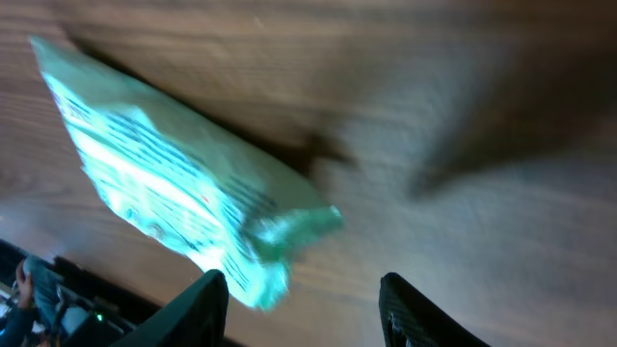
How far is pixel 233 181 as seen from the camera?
0.101m

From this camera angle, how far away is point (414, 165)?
0.308 feet

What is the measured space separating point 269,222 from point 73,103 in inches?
3.35

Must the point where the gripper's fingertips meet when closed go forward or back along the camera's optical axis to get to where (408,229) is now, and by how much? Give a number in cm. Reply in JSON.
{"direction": "forward", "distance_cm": 1.7}

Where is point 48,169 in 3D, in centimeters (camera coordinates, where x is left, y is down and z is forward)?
(19.5, -0.2, 23.5)

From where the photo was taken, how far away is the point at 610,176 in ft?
0.239

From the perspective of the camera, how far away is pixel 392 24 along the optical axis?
7.2 cm

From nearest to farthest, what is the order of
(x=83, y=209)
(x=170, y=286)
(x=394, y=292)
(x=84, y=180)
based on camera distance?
(x=394, y=292) < (x=84, y=180) < (x=83, y=209) < (x=170, y=286)

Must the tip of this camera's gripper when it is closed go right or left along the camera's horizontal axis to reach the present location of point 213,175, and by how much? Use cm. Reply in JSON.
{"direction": "left", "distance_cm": 3.0}

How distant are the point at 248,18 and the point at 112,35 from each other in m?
0.062

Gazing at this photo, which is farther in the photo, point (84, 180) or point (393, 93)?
point (84, 180)

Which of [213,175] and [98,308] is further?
[98,308]

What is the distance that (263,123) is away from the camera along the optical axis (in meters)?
0.109

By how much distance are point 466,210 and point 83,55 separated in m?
0.151

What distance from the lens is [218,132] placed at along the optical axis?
113mm

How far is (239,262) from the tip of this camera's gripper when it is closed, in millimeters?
29

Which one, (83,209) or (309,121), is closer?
(309,121)

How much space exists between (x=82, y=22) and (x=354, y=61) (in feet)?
0.346

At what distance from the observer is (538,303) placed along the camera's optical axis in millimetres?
107

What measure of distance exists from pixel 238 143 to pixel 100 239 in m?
0.263

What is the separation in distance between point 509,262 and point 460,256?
1.5 centimetres

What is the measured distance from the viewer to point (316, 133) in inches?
4.02

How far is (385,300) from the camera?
9.0 centimetres

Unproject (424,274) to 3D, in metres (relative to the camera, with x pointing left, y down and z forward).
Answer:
(-0.047, 0.041, 0.124)

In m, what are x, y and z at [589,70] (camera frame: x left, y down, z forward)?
(-0.057, -0.020, 0.062)

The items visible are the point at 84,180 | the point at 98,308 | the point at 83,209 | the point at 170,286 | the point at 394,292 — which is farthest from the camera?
the point at 98,308

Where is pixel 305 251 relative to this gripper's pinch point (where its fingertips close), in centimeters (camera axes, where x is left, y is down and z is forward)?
(0.0, 0.3, 5.6)
